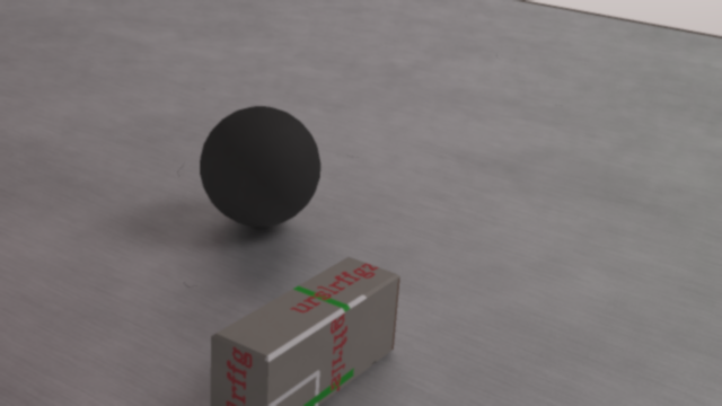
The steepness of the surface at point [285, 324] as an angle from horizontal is 0 degrees.
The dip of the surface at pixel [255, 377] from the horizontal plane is 90 degrees.
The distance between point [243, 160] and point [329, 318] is 0.10 meters.
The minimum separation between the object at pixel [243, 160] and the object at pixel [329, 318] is 0.06 meters.
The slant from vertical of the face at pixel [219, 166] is 14 degrees.
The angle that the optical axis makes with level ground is 23 degrees.
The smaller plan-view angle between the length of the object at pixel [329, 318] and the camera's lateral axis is 56 degrees.
